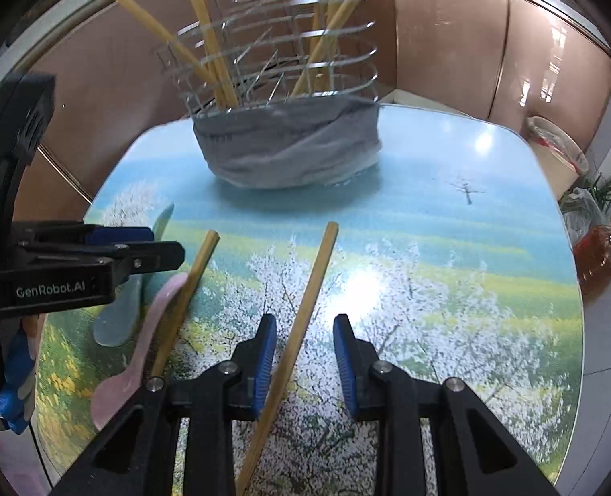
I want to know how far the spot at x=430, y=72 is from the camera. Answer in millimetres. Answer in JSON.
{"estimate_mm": 724}
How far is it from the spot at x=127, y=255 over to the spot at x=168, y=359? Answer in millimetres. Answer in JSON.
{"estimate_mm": 90}
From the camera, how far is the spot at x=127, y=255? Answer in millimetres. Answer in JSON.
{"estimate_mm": 96}
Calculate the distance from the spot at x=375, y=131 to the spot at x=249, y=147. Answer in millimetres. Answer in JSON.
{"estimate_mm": 85}
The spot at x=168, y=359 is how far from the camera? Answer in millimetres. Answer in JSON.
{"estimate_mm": 142}
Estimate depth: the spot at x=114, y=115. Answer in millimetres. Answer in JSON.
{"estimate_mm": 272}
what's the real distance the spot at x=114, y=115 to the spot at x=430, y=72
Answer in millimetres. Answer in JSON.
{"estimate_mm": 1068}
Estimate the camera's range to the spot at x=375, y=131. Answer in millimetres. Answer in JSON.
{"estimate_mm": 149}
